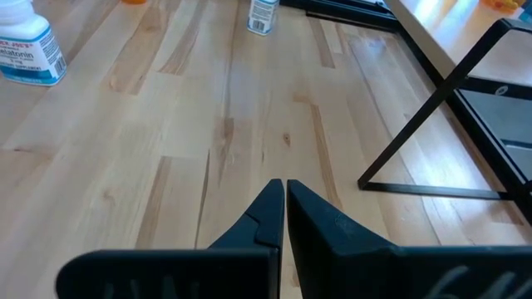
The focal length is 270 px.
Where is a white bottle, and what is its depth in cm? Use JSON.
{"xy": [261, 20], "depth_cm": 42.9}
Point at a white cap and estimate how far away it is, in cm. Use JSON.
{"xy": [15, 15], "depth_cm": 23.6}
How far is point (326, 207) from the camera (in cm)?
7.9
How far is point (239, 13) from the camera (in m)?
0.483
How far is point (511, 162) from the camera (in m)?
0.333
